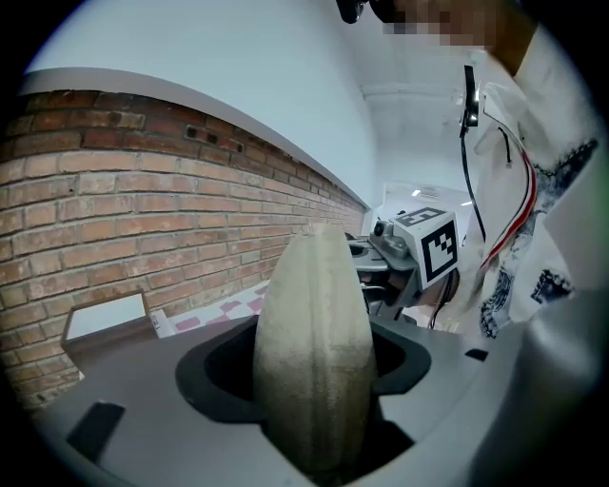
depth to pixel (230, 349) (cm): 6.8
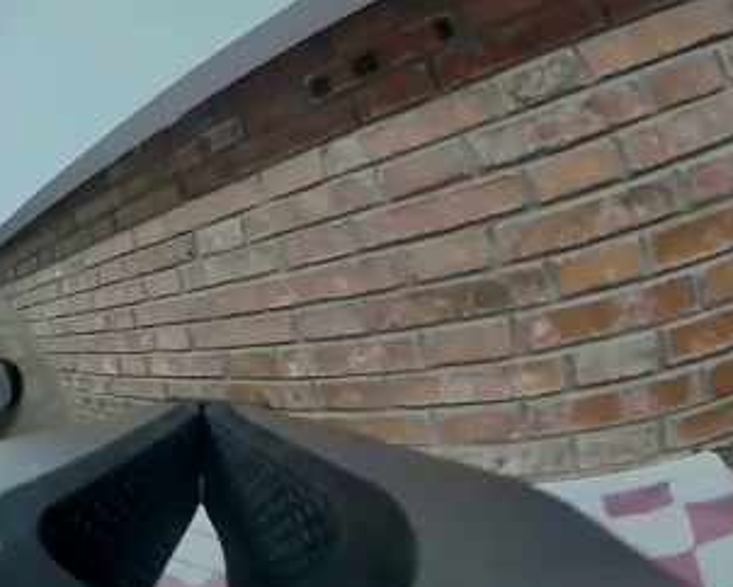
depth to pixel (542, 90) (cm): 43.5
